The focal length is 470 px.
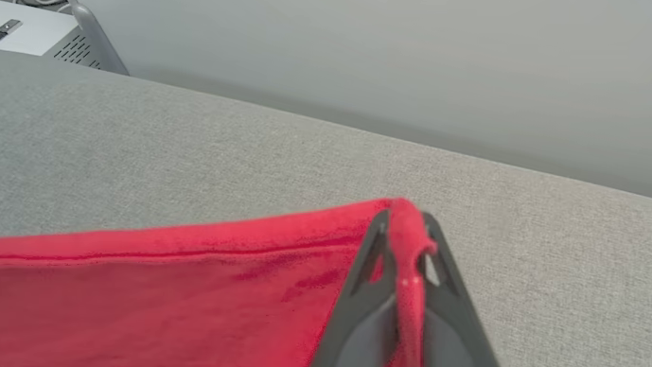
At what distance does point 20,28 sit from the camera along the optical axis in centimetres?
100.3

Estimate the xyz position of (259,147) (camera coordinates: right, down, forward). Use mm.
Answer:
(-61, -34, 447)

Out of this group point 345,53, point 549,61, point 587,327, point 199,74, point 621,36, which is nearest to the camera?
point 587,327

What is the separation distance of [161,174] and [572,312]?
357 mm

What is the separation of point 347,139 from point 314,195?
0.08 m

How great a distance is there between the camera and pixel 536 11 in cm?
44.0

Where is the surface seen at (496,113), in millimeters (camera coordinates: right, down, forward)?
(219, -90, 574)

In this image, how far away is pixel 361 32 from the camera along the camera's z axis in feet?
1.91

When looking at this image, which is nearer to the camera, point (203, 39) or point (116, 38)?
point (203, 39)

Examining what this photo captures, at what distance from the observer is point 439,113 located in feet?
2.04

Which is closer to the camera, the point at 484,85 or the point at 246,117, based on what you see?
the point at 246,117

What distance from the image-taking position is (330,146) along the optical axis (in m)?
0.45

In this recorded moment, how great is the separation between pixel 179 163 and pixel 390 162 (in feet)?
0.63

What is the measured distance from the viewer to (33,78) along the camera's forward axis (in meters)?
0.56

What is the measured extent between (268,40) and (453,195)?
0.41 m

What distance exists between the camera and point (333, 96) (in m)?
0.71

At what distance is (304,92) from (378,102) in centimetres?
13.3

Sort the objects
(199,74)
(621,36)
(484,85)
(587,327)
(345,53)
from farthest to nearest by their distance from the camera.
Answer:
1. (199,74)
2. (345,53)
3. (484,85)
4. (621,36)
5. (587,327)

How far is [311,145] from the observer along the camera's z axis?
1.464 feet

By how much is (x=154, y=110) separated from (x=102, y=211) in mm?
131

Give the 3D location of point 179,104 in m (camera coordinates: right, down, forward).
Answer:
(-0.151, -0.082, 0.503)

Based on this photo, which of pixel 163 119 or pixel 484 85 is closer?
pixel 163 119

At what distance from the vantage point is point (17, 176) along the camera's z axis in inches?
17.62
